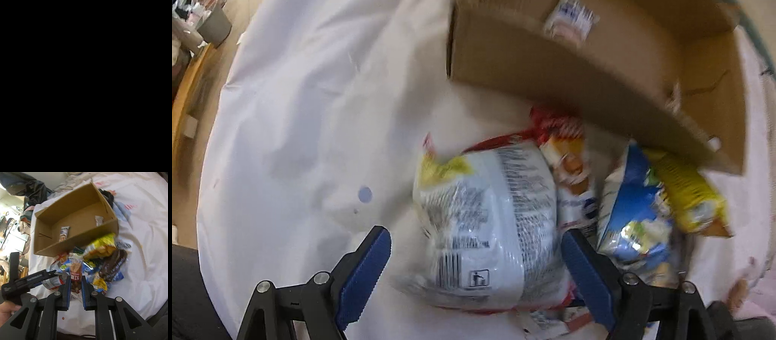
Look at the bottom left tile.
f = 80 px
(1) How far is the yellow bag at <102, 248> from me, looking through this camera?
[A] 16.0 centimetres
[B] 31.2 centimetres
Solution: A
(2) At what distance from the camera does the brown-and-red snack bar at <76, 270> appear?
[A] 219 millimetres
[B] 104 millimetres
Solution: B
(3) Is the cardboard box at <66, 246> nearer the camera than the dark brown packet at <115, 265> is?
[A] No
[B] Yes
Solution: A
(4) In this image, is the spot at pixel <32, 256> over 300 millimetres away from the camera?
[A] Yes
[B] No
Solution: A
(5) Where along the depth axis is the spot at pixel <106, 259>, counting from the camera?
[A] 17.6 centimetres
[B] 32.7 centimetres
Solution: A
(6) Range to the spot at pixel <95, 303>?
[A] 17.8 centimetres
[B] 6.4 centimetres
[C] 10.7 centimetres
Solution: B
